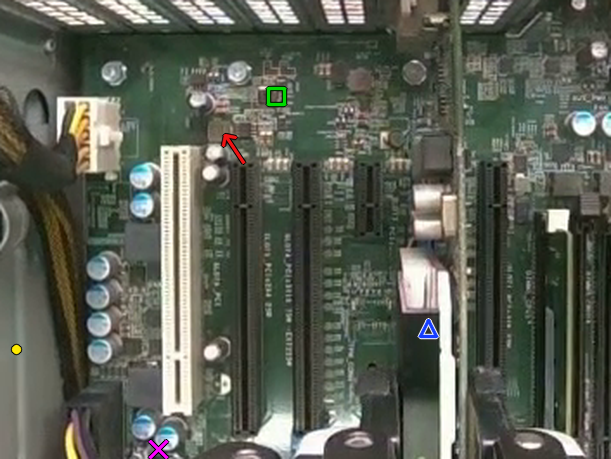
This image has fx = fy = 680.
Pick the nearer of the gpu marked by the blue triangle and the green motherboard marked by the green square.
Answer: The gpu is nearer the lens.
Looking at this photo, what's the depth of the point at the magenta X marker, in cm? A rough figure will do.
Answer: 24 centimeters, roughly.
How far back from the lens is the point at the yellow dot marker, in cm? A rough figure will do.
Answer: Roughly 21 centimeters from the viewpoint.
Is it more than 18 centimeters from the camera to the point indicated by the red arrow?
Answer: yes
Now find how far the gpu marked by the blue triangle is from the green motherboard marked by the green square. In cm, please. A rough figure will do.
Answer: Around 11 centimeters.
